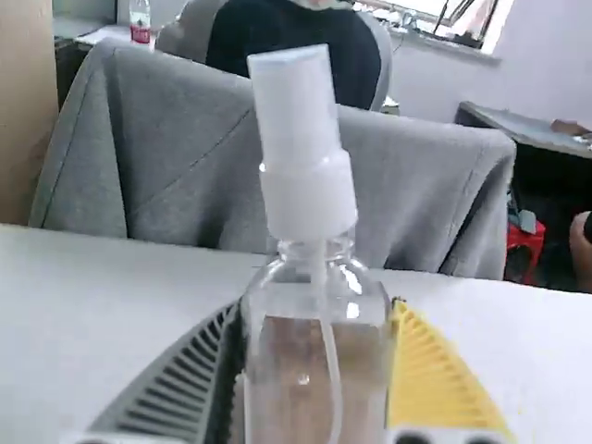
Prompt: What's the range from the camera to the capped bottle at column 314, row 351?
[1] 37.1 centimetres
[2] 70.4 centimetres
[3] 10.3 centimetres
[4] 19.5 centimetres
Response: [3] 10.3 centimetres

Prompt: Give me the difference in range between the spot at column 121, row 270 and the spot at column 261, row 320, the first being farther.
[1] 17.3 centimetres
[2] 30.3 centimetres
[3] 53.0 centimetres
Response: [2] 30.3 centimetres

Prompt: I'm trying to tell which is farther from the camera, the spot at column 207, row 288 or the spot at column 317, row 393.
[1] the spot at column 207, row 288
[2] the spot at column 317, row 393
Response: [1] the spot at column 207, row 288

